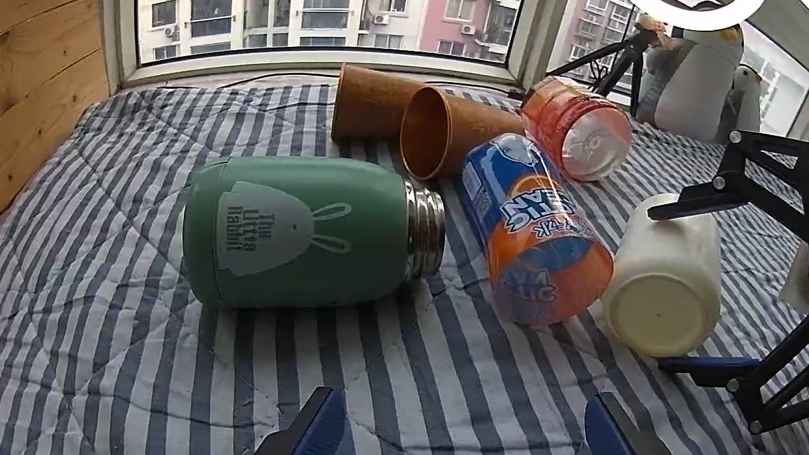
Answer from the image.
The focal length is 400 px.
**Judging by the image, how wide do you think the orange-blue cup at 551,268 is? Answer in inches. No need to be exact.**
My estimate is 2 in.

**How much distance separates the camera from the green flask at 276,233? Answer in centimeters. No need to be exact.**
Depth: 15 cm.

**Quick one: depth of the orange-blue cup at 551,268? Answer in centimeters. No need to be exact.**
It's about 20 cm away.

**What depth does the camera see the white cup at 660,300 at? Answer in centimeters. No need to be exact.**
It's 20 cm away.

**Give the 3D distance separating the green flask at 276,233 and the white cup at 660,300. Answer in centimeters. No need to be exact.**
Roughly 19 cm.

